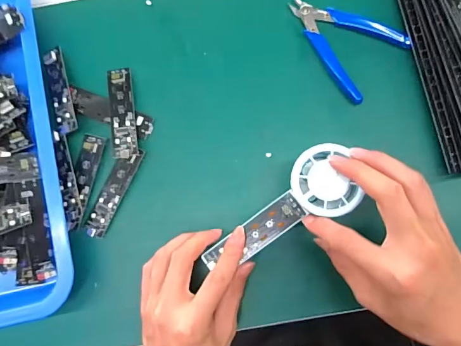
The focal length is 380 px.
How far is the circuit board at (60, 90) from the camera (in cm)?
36.9
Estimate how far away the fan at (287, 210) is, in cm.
31.4
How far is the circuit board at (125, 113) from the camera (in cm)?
36.6
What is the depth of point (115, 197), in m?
0.35
